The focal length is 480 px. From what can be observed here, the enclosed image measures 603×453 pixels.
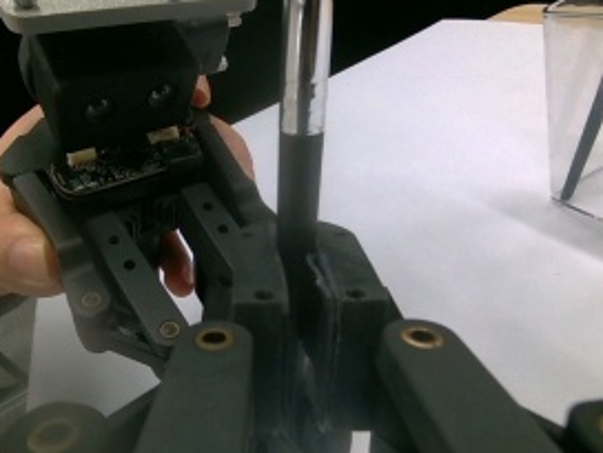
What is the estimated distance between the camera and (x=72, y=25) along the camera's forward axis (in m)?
0.104

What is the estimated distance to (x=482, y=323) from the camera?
0.222 m

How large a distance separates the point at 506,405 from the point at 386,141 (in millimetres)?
341

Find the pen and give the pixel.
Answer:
[302,101]

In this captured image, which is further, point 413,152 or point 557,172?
point 413,152

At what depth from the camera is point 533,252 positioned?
247mm

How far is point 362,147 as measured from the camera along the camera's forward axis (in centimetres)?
38.8

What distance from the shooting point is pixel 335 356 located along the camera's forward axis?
0.076 m

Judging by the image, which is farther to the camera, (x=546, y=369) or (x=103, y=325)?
(x=546, y=369)

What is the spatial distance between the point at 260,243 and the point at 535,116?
1.025 feet

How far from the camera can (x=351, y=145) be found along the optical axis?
1.299 feet

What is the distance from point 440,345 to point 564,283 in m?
0.186

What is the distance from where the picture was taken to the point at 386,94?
1.485ft

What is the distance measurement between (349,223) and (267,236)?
221 millimetres

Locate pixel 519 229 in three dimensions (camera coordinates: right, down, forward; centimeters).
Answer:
(11.2, 0.2, 26.2)

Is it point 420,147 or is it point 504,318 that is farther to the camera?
point 420,147

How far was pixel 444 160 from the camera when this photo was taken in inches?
13.23

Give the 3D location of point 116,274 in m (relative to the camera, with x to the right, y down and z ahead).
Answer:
(-0.050, 0.013, 0.125)
